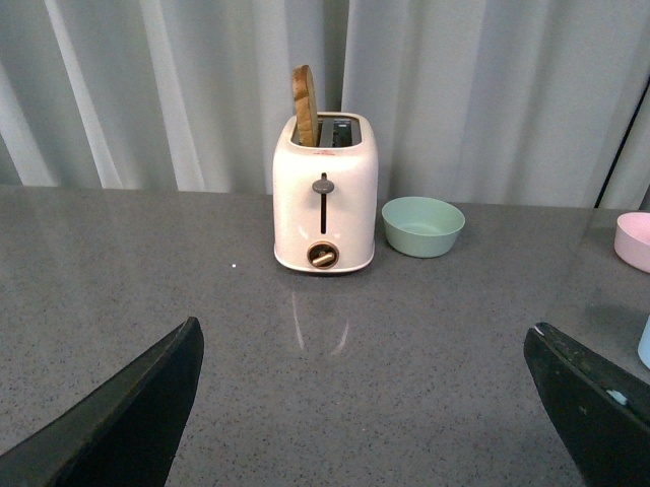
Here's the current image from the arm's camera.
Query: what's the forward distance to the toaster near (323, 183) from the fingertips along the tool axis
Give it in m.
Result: 0.336 m
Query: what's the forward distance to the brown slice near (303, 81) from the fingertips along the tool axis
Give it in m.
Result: 0.440 m
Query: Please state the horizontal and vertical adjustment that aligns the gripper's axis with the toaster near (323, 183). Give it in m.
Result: 0.010 m to the left, then 0.087 m down
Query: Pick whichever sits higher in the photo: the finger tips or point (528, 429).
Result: The finger tips
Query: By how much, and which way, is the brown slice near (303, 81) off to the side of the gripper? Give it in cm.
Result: 3.4 cm to the left
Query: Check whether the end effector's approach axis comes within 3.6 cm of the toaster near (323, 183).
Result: No
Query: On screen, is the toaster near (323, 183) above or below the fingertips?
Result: Above
